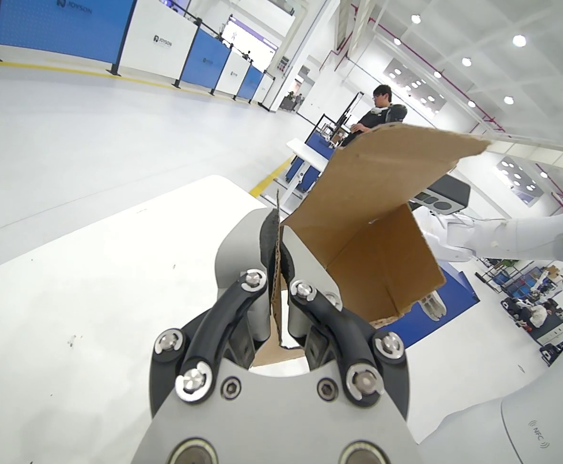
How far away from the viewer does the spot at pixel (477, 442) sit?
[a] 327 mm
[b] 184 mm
a
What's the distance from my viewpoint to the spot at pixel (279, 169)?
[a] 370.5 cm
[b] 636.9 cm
a
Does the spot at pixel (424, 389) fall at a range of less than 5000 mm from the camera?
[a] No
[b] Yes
b
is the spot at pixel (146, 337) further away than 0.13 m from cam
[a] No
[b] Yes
b
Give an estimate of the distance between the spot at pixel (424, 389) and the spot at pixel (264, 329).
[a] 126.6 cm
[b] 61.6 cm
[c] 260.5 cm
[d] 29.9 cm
c
